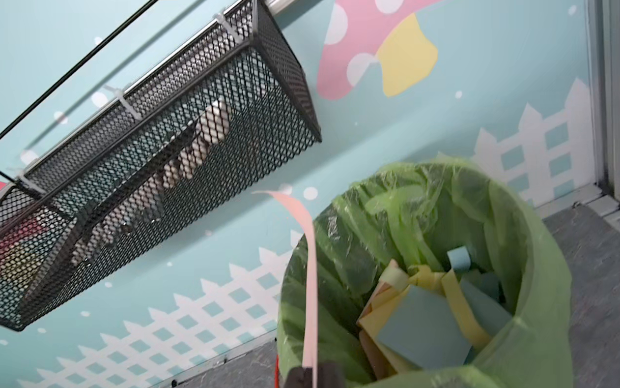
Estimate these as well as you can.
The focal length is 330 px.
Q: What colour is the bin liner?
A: Light green
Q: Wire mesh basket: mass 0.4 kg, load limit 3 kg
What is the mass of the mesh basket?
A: The mesh basket has a mass of 0.4 kg.
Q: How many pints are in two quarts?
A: Four pints
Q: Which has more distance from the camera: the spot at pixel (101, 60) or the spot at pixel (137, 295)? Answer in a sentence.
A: The spot at pixel (137, 295), it's more distant.
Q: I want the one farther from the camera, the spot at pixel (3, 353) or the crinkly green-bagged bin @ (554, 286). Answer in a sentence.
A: The spot at pixel (3, 353), it's more distant.
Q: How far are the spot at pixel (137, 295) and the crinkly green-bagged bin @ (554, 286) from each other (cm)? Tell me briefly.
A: Best guess: 59.5 cm.
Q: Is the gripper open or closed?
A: The gripper looks closed on a pink strip.
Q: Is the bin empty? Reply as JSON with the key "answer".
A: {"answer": "no"}
